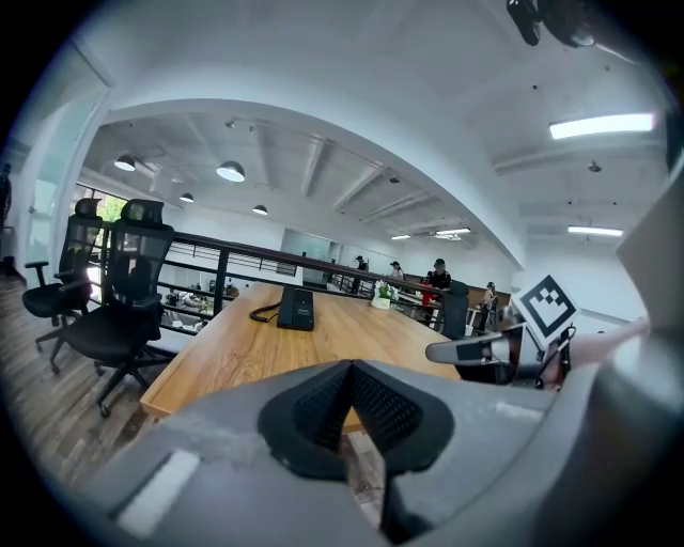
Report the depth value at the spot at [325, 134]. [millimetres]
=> 1237 millimetres from the camera.
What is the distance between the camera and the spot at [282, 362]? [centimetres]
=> About 33.1 centimetres from the camera.
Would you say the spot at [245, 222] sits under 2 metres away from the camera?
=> Nope.
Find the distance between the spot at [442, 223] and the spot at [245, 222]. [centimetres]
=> roughly 693.5 centimetres
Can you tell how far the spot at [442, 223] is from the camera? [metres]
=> The camera is 4.671 metres from the spot at [442, 223].
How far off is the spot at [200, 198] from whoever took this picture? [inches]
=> 175.5 inches, roughly.
